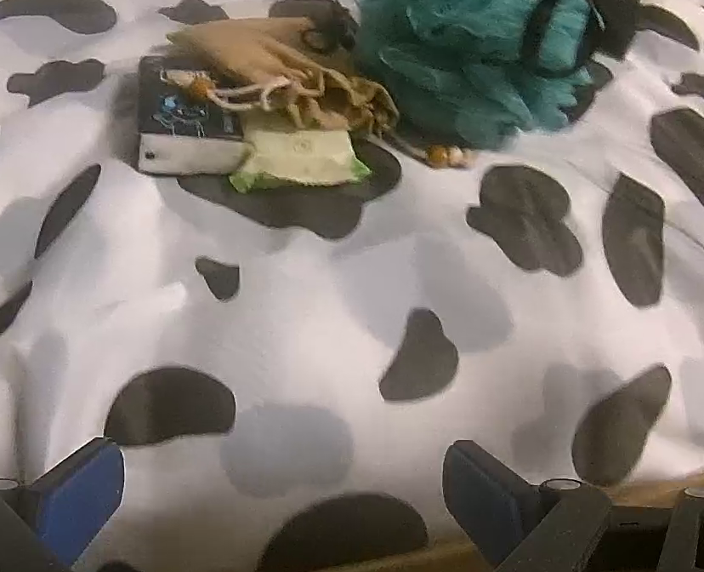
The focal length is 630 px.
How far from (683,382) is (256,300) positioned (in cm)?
21.1

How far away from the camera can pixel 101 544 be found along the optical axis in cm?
20.8

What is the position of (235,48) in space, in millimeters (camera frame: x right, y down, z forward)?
(-58, -122, 305)

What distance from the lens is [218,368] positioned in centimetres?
23.4

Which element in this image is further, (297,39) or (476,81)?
(297,39)

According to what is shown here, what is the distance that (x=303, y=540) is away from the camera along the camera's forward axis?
8.88 inches

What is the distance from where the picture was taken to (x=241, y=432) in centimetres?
22.9

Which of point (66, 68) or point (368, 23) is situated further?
point (66, 68)

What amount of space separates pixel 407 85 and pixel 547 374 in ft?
0.49

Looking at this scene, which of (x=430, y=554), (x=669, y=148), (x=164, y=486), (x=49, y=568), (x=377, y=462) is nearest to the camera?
(x=49, y=568)

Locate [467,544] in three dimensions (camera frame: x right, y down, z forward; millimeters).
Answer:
(40, 85, 196)

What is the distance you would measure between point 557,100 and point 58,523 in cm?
28.7

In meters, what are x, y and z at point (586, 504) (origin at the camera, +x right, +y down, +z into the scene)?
(0.039, 0.035, 0.093)

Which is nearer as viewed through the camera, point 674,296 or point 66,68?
point 674,296

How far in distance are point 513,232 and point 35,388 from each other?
0.22 metres

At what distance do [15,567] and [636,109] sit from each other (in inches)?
16.11

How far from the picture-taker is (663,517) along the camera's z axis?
87 mm

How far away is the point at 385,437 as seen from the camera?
24.4 cm

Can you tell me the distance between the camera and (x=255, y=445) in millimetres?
229

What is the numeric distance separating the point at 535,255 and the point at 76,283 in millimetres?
201

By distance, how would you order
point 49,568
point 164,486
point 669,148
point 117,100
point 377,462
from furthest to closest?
point 669,148 → point 117,100 → point 377,462 → point 164,486 → point 49,568

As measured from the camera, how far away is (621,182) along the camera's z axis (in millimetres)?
332

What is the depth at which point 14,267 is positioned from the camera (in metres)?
0.24
